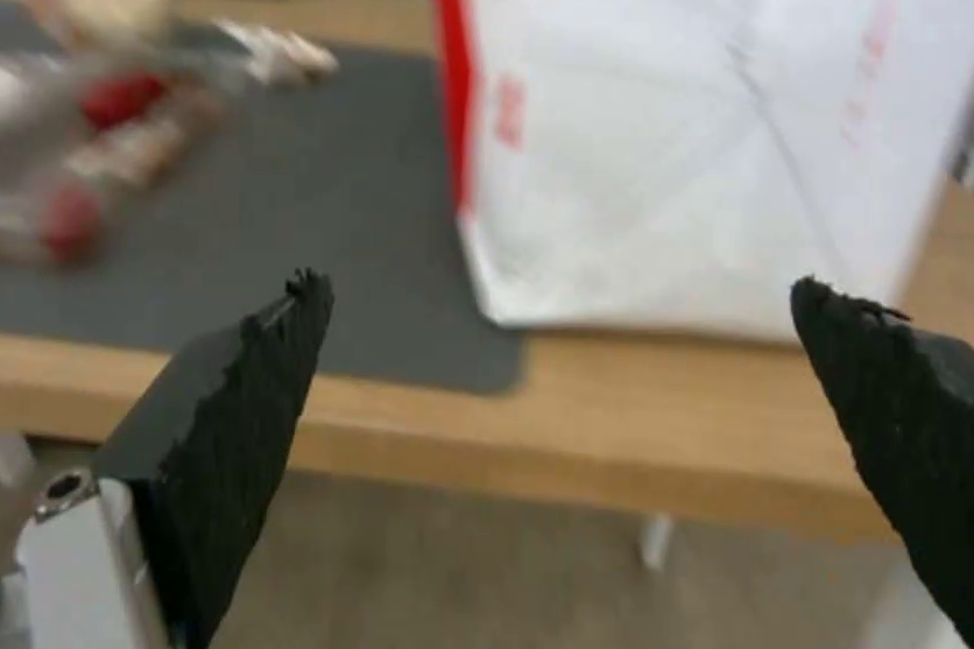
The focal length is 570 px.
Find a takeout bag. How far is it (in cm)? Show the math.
Location: (717, 97)
Edge pixels: (447, 110), (965, 110)
Size in pixels = 965 - 447 = 518 px
True size: about 23.2 cm
Depth = focal length * true size / size in pixels = 570 * 23.2 / 518 = 25.5 cm
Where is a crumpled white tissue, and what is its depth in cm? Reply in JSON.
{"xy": [277, 51], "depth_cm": 46.6}
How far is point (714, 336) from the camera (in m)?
0.30
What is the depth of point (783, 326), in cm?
27.6
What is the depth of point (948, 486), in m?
0.09
